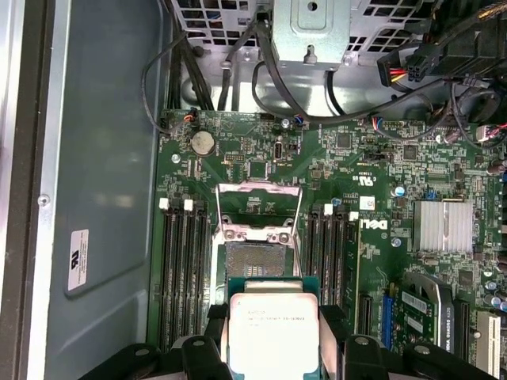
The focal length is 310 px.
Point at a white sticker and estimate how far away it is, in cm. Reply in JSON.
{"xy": [78, 257], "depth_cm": 16.4}
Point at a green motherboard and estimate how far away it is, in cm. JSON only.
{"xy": [365, 202], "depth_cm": 27.2}
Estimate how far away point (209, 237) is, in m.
0.271
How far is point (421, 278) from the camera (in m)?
0.223
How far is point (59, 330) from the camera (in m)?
0.152
